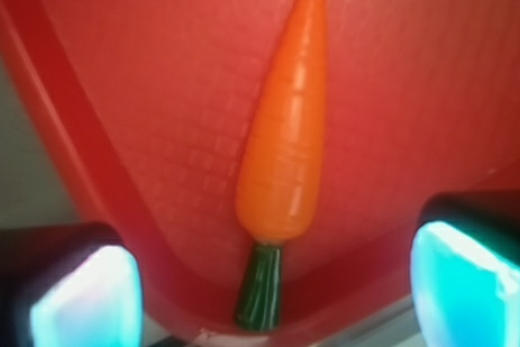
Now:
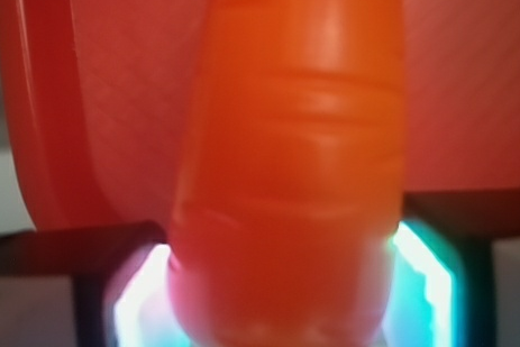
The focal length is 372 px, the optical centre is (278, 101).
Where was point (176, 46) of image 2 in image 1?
[199, 129]
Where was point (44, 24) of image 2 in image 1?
[92, 154]
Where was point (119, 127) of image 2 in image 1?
[179, 209]
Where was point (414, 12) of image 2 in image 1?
[376, 24]
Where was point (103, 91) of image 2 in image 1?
[156, 186]
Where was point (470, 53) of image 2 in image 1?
[436, 37]
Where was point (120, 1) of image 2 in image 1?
[142, 112]
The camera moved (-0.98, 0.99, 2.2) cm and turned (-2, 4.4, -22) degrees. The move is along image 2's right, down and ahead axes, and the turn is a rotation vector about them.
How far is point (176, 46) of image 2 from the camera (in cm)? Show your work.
In image 1: (199, 129)
Lens distortion: small
With the camera's turn undone = (199, 129) rotated by (2, -4.4, 22) degrees = (167, 79)
Parallax in y = 79 - 46 = 33 px
Pixels from centre = 79 - 101 = -22 px
Depth = (focal length · move down - pixels from centre · move ahead) / parallax = (372 · 0.99 - (-22) · 2.2) / 33 = (368.28 - (-48.4)) / 33 = 416.68 / 33 = 12.6 cm
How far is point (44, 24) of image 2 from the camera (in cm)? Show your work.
In image 1: (92, 154)
Lens distortion: too large to triangulate
Depth ≈ 11.7 cm
